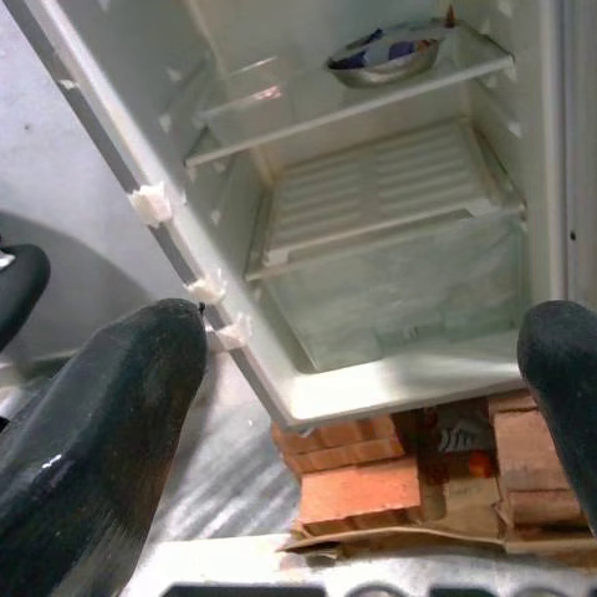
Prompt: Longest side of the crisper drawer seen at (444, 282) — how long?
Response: About 344 mm

